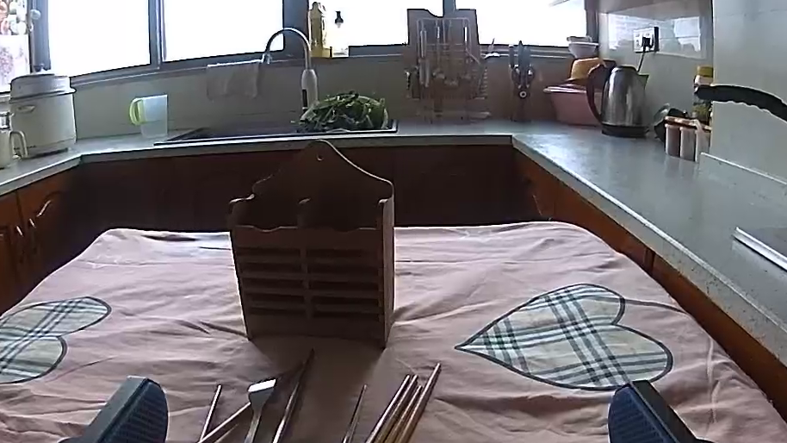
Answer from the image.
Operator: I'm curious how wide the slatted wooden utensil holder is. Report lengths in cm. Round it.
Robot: roughly 15 cm
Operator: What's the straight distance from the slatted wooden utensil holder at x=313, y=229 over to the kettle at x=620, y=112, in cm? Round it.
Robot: roughly 136 cm
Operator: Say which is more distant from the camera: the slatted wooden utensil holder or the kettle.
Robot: the kettle
